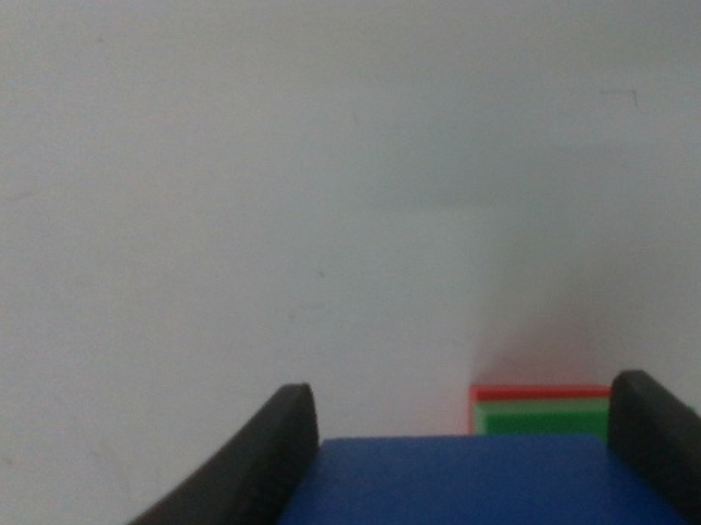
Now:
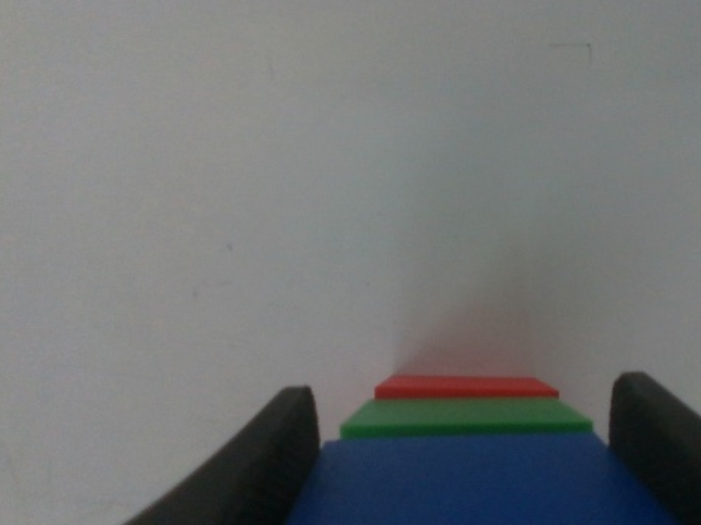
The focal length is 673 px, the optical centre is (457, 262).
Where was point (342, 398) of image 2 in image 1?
[423, 405]
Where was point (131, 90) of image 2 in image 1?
[228, 134]
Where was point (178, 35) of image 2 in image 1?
[268, 85]
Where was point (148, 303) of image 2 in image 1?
[248, 324]
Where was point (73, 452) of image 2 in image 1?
[182, 461]
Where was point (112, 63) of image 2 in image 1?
[210, 110]
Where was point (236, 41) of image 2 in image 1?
[321, 90]
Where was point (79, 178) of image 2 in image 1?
[182, 213]
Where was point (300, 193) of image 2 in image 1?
[382, 223]
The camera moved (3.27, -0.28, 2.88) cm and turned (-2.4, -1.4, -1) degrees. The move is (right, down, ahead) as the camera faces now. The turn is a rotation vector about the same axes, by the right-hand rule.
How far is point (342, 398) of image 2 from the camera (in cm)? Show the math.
In image 1: (423, 405)
Lens distortion: small
Corrected for the turn = (423, 405) rotated by (2.4, 1.4, 1) degrees = (437, 375)
Parallax in x = 437 − 342 = 95 px
Pixels from centre = 437 − 457 = -20 px
Depth = (focal length × move right − pixels from centre × move ahead) / parallax = (673 × 3.27 − (-20) × 2.88) / 95 = (2200.71 − (-57.6)) / 95 = 2258.31 / 95 = 23.8 cm
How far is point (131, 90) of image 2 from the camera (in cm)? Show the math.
In image 1: (228, 134)
Lens distortion: small
Corrected for the turn = (228, 134) rotated by (2.4, 1.4, 1) degrees = (247, 102)
Parallax in x = 247 − 131 = 116 px
Pixels from centre = 247 − 457 = -210 px
Depth = (focal length × move right − pixels from centre × move ahead) / parallax = (673 × 3.27 − (-210) × 2.88) / 116 = (2200.71 − (-604.8)) / 116 = 2805.51 / 116 = 24.2 cm
